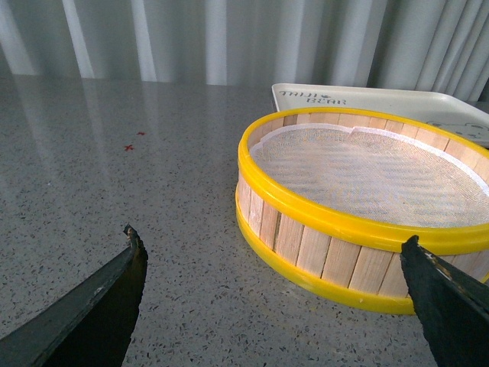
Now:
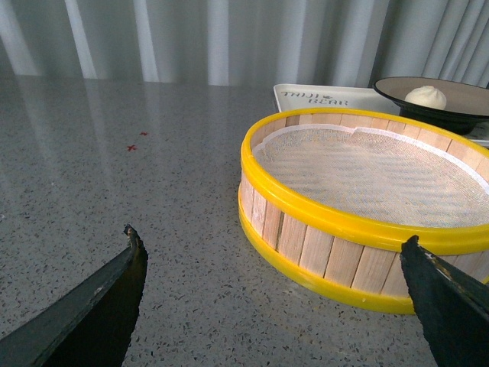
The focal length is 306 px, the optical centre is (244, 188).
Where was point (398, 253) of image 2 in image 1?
[396, 253]
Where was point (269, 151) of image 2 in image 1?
[266, 151]
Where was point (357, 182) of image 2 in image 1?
[355, 181]
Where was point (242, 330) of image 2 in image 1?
[239, 331]
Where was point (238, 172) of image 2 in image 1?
[235, 172]
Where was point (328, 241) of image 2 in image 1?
[325, 242]
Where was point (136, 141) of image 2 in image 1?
[133, 141]
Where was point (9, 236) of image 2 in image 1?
[5, 237]
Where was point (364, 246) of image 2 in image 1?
[361, 246]
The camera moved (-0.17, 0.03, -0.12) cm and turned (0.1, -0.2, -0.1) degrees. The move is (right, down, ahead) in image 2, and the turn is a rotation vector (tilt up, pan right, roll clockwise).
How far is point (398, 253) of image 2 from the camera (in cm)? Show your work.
In image 1: (396, 253)
Lens distortion: small
Corrected for the turn = (396, 253) rotated by (-0.1, 0.2, 0.1) degrees = (397, 254)
Parallax in x = 397 - 398 = -1 px, too small to triangulate
Estimated depth: about 17.6 cm
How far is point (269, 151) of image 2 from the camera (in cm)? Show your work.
In image 1: (266, 151)
Lens distortion: small
Corrected for the turn = (266, 151) rotated by (-0.1, 0.2, 0.1) degrees = (267, 152)
Parallax in x = 267 - 269 = -2 px, too small to triangulate
Estimated depth: about 31.1 cm
